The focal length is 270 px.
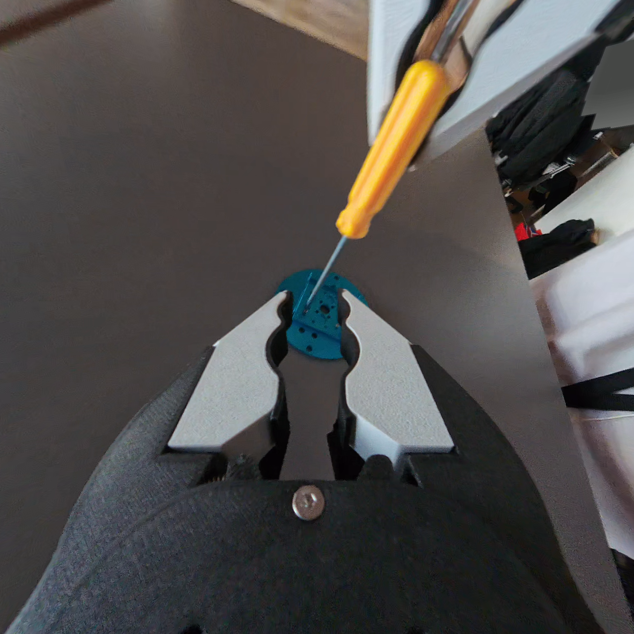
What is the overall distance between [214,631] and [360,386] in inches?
2.16

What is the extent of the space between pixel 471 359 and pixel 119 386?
0.256 meters

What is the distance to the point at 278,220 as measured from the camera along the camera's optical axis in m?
0.243

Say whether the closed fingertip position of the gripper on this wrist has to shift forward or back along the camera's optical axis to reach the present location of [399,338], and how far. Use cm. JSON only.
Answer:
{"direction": "back", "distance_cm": 5.5}

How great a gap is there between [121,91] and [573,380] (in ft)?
1.749

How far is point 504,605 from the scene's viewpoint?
0.039m

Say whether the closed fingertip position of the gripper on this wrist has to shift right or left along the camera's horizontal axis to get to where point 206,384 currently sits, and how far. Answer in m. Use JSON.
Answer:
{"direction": "left", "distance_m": 0.033}

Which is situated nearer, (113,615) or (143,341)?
(113,615)

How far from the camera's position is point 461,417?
0.229 ft

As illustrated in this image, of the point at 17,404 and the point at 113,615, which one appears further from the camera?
the point at 17,404

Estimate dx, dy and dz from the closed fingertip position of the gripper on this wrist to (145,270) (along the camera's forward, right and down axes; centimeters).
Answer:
(3.4, -12.0, -1.9)

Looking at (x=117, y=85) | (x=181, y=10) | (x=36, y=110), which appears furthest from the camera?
(x=181, y=10)

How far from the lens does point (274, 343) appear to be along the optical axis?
0.099 m

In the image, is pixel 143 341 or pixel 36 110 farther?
pixel 36 110

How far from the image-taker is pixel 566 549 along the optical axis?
174mm

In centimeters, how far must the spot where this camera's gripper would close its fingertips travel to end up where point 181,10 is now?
51.5

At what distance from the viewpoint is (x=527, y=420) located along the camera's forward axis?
0.697ft

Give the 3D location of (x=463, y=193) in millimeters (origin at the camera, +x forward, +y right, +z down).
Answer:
(356, 196, -166)

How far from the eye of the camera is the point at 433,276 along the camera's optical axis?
0.868 ft

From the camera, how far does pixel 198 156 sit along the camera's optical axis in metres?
0.253

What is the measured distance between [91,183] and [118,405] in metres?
0.178

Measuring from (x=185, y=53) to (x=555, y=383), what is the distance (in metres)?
0.548

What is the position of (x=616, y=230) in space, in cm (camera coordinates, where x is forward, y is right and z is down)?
(199.6, 224.9, -65.0)

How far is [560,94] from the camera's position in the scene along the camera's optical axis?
1.948 metres

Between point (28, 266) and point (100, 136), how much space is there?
5.58 inches

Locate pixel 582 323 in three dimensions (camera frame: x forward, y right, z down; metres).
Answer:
(0.265, 0.265, 0.007)

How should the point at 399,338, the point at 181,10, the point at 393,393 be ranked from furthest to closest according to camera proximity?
the point at 181,10 → the point at 399,338 → the point at 393,393
